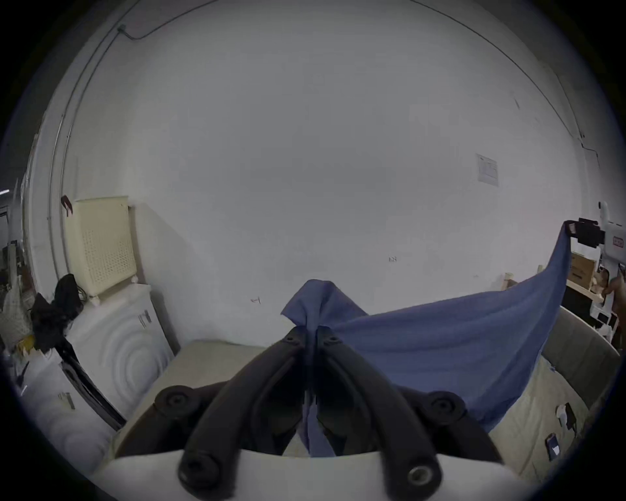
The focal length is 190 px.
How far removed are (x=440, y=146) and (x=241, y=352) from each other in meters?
1.449

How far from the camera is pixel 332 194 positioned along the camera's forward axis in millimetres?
731

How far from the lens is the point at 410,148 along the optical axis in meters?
0.681

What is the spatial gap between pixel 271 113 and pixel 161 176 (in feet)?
2.097

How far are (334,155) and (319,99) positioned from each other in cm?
28.2

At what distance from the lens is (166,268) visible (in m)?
0.808

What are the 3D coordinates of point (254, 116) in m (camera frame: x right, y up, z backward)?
(-0.257, 0.587, -0.640)

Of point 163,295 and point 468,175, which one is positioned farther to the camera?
point 163,295

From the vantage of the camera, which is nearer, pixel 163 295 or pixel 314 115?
pixel 314 115

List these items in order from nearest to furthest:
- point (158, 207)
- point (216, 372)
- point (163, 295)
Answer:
1. point (216, 372)
2. point (158, 207)
3. point (163, 295)

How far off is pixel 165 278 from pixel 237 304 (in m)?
0.475

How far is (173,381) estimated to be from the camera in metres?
0.521

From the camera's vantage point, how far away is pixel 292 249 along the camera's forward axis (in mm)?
783

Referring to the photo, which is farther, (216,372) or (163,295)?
(163,295)

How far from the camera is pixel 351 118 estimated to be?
65.1 cm

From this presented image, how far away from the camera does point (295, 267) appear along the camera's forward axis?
802 mm

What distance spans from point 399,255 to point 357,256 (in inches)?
8.10

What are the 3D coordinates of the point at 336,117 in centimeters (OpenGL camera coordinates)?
(10.0, 57.0, -65.0)

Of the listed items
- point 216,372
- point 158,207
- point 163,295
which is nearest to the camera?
point 216,372

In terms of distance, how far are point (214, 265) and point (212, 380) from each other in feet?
1.759

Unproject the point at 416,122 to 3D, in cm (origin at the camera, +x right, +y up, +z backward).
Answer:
(48.7, 60.8, -64.8)

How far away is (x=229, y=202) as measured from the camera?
73.3 cm

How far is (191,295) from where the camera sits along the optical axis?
842 mm
